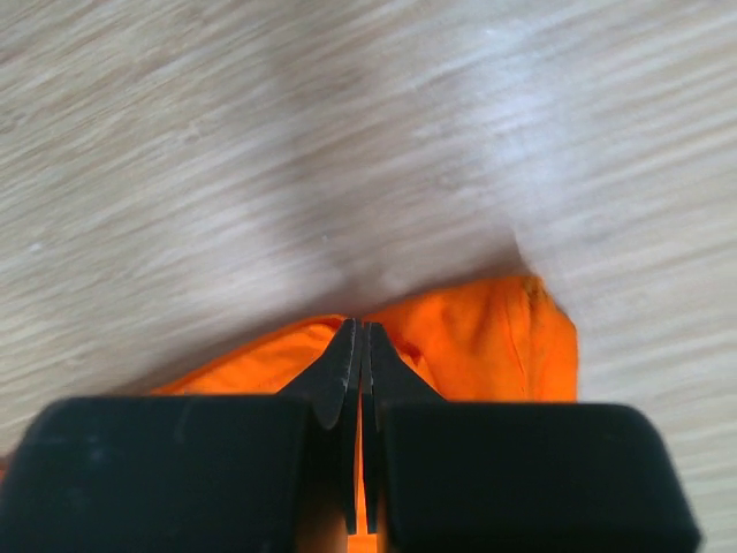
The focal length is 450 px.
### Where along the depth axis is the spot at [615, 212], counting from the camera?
Close to 6.0 inches.

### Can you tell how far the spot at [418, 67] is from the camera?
Around 5.0 inches.

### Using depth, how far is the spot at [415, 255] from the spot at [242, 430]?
Close to 5.2 inches.

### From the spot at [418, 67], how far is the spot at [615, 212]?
About 3.2 inches apart.

